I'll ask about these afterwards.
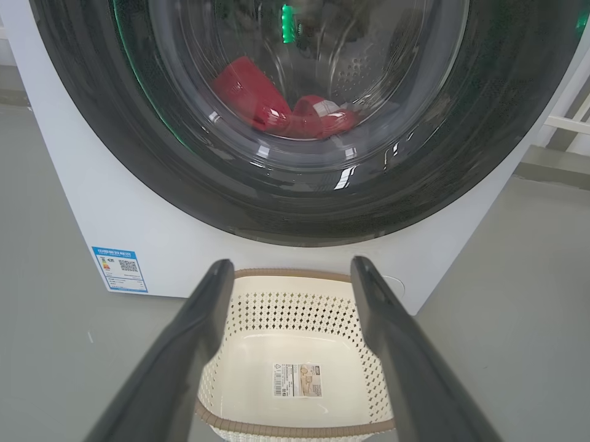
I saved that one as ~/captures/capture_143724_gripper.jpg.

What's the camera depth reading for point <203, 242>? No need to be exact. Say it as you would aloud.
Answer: forty-five centimetres
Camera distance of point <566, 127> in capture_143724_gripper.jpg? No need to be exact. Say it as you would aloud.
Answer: one hundred twelve centimetres
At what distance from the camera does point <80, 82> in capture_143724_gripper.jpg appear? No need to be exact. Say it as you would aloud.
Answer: twenty-eight centimetres
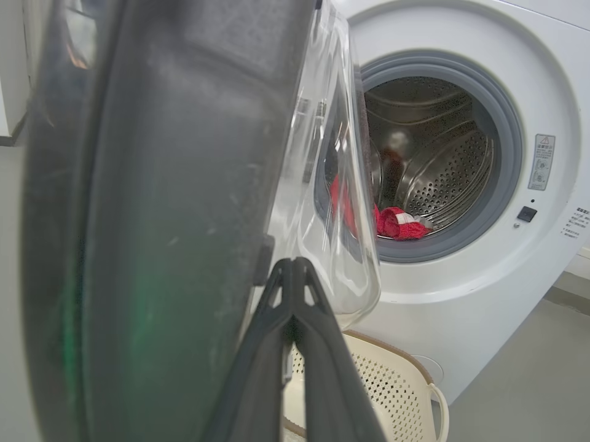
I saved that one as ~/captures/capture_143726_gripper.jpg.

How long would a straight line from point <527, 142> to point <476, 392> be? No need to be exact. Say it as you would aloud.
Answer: sixty-two centimetres
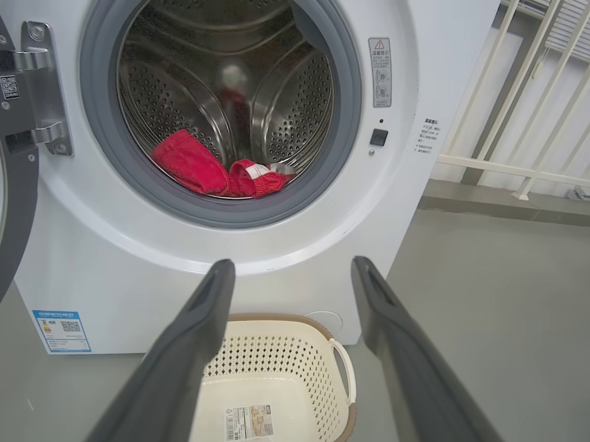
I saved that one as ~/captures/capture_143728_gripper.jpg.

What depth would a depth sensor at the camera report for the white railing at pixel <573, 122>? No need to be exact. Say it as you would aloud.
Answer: one hundred thirty-three centimetres
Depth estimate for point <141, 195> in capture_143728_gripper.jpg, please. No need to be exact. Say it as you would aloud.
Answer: forty-one centimetres
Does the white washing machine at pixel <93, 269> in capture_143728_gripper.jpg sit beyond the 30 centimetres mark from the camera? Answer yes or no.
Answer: yes
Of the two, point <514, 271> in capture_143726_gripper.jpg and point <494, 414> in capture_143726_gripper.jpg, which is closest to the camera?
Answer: point <514, 271> in capture_143726_gripper.jpg
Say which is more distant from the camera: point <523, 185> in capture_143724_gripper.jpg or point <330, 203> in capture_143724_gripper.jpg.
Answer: point <523, 185> in capture_143724_gripper.jpg
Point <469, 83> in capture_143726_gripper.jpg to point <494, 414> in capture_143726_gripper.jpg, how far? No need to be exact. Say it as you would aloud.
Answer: seventy-three centimetres
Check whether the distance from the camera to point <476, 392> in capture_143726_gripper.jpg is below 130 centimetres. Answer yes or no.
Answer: yes
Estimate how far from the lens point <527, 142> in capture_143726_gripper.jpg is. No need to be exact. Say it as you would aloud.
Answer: forty-one centimetres
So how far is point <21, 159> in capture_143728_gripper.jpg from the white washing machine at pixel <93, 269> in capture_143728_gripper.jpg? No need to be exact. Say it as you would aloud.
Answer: eighteen centimetres
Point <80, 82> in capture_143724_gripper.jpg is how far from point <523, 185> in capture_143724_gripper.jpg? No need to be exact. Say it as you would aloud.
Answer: one hundred forty-three centimetres
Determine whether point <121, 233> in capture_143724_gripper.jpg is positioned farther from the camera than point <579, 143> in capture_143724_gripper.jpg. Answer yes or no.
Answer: no
